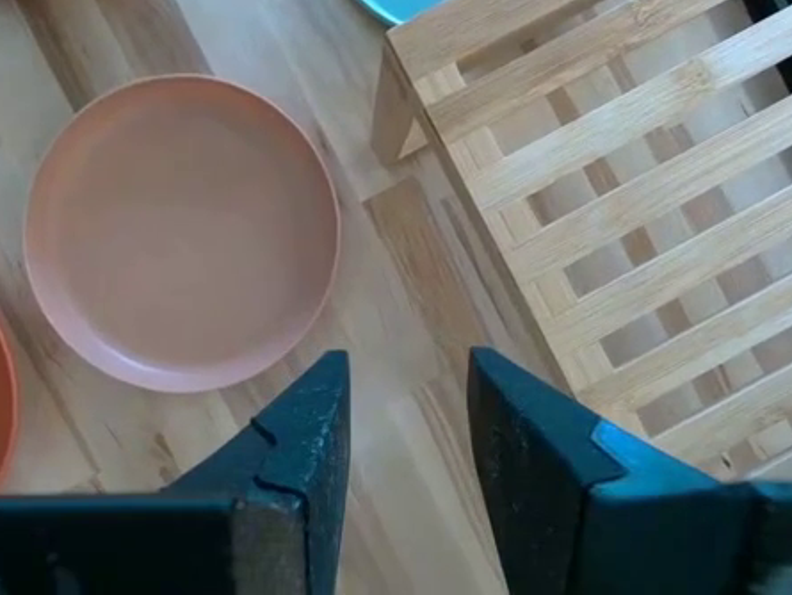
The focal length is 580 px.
- I want a half-size crop that includes the tan-pink plate at (185, 223). Which half do I discard, left or right?
- Right.
- If this photo were rotated a quarter turn clockwise, which part would the tan-pink plate at (185, 223) end up in, bottom or top?
- Top.
